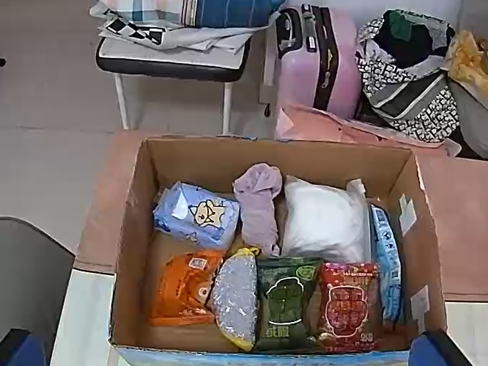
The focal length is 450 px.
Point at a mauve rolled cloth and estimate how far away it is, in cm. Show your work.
Pixel: (259, 198)
Opposite edges: (255, 247), (258, 164)
Size in pixels = sqrt((258 - 255)^2 + (247 - 164)^2) = 83 px
Actual size: about 10.2 cm
Depth = focal length * actual size / size in pixels = 450 * 10.2 / 83 = 55.3 cm
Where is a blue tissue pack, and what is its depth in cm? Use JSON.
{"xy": [196, 209], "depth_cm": 57.6}
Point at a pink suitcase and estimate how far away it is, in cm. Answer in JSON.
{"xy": [313, 55], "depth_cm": 113.5}
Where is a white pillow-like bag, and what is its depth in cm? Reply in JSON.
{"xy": [324, 220], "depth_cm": 53.1}
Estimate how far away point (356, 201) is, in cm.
54.7
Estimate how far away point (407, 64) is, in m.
1.20
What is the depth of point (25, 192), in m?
1.51
